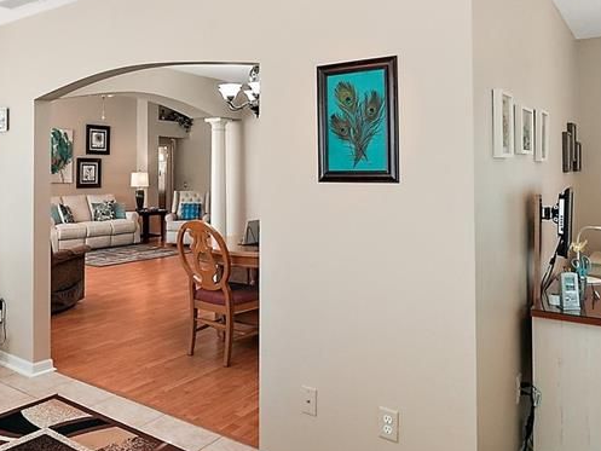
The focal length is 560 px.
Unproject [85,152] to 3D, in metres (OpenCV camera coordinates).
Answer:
(-4.12, -1.37, 10.05)

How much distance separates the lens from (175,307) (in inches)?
237

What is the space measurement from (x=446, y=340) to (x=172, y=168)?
10.6m

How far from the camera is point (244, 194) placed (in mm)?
9217

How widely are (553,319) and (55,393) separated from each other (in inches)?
116

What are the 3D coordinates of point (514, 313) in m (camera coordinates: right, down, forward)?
(1.03, 0.42, 3.13)

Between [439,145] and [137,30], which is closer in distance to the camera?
[439,145]

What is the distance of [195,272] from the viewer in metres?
4.45

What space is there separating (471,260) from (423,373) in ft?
1.67

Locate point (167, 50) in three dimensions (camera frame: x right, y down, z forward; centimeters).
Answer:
(-76, -101, 304)

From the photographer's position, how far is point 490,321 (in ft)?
8.54

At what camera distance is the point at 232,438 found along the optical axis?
3.22m

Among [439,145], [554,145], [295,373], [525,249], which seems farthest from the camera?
[554,145]

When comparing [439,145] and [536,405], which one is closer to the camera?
[439,145]

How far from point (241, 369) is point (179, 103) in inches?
153

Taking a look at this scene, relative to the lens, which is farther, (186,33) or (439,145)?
(186,33)

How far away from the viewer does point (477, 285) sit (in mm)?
2388

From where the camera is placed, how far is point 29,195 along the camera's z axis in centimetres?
381

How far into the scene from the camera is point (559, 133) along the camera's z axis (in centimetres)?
441

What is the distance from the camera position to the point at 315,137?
8.61ft

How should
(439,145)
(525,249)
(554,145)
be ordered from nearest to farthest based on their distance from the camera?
(439,145), (525,249), (554,145)

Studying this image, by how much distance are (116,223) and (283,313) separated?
25.9 ft

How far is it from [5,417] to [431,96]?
2955 millimetres
